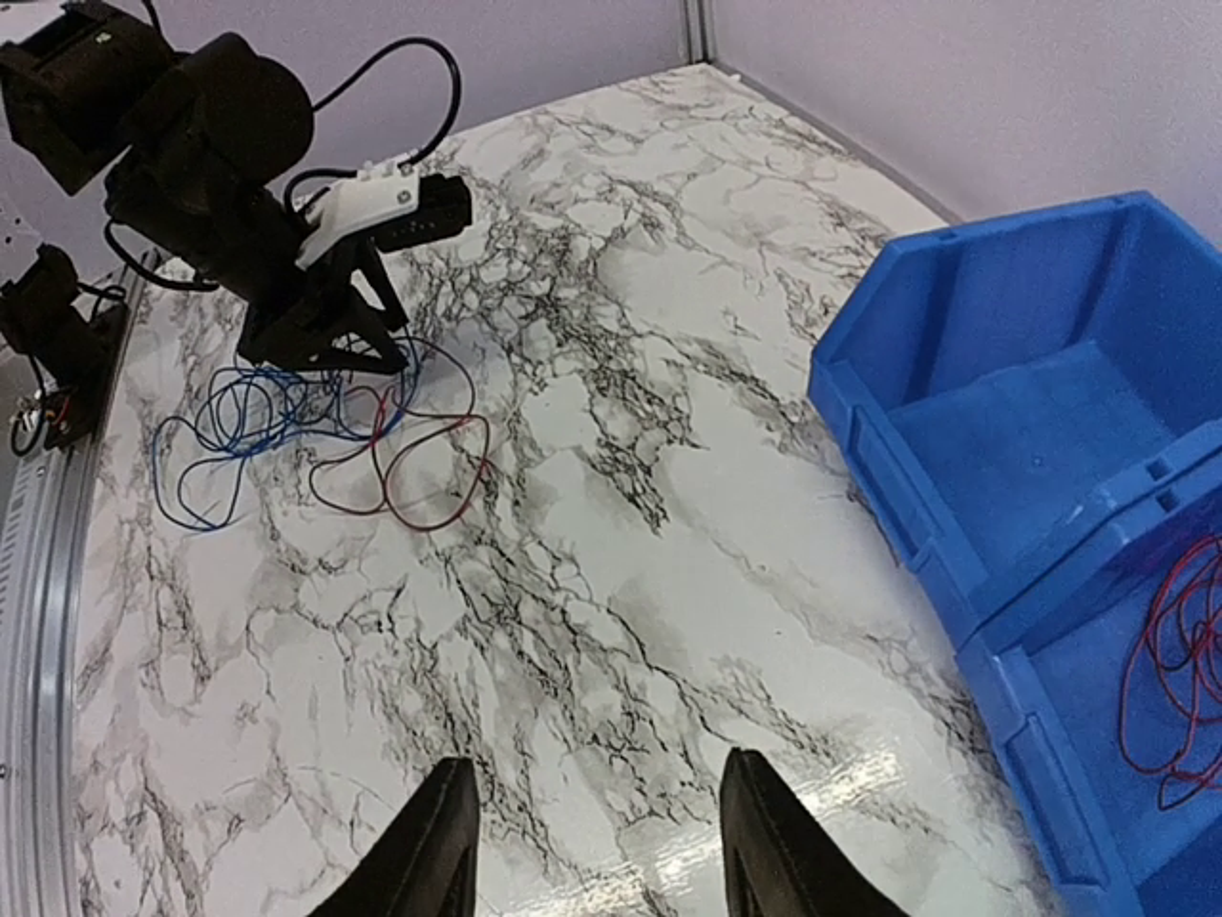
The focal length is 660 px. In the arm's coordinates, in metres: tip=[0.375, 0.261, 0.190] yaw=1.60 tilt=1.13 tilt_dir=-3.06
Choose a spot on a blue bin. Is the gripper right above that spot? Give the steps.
Blue bin: at (1016, 390)
Going straight down, the gripper lands at: (656, 854)
Offset right in the image ≈ 0.230 m
Offset up in the image ≈ 0.214 m
Image right, in the arm's axes = (cos(yaw), sin(yaw)) = (cos(1.60), sin(1.60)) = (-0.029, 1.000)
Image up, in the arm's axes = (-sin(yaw), cos(yaw)) = (-1.000, -0.029)
Move = offset right × image right + offset up × image up = 0.230 × (-0.029, 1.000) + 0.214 × (-1.000, -0.029) = (-0.221, 0.224) m
Target = tip + move = (0.375, 0.261) + (-0.221, 0.224) = (0.154, 0.485) m
Length of the move = √((-0.221)² + 0.224²) = 0.315 m
Lined up (within 0.02 m)? 0.315 ≥ 0.02, so no
